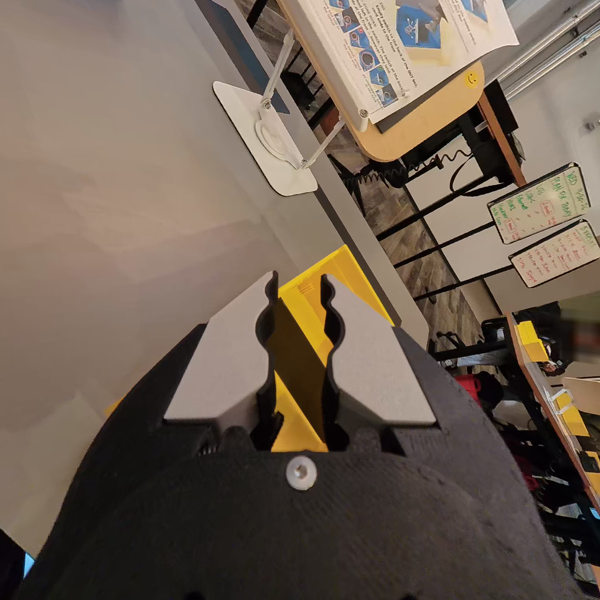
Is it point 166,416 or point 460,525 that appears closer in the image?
point 460,525

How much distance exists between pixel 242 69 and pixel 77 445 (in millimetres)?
683

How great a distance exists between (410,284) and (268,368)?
120.60 inches

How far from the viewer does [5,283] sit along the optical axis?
7.17 inches

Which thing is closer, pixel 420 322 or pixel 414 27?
pixel 414 27

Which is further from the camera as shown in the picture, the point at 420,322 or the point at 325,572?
the point at 420,322

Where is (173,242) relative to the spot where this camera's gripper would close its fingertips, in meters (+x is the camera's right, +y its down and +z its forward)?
(-0.143, -0.050, 0.131)

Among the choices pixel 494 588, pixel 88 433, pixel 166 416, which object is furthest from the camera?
pixel 88 433

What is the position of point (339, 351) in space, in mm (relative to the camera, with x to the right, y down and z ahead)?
(13, 17, 83)

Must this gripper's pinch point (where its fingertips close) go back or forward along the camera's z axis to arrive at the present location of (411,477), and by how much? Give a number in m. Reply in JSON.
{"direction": "back", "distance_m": 0.103}

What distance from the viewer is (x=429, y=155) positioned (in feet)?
6.61

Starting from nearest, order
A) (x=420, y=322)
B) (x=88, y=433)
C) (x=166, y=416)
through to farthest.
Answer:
(x=166, y=416) → (x=88, y=433) → (x=420, y=322)

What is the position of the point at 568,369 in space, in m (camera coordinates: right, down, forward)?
(4.027, 1.048, 3.779)

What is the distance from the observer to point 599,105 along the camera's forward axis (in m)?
2.90

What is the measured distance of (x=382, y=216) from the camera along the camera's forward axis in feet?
9.95

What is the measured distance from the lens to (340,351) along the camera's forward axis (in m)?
0.08

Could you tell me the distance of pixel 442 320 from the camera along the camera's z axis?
323.3cm

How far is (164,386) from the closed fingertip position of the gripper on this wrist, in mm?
98

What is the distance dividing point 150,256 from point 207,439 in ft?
0.83

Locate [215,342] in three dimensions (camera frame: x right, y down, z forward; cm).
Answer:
(-2.9, 1.4, 8.6)

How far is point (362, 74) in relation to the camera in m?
0.37

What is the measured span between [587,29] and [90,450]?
4.90 metres

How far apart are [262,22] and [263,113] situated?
10.137 feet

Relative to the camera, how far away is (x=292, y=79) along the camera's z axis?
7.385 ft

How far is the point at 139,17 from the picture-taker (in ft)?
1.22

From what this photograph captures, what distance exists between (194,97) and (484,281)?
5.81 meters

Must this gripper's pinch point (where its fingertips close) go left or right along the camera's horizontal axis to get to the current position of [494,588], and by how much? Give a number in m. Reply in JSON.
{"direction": "right", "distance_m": 0.028}
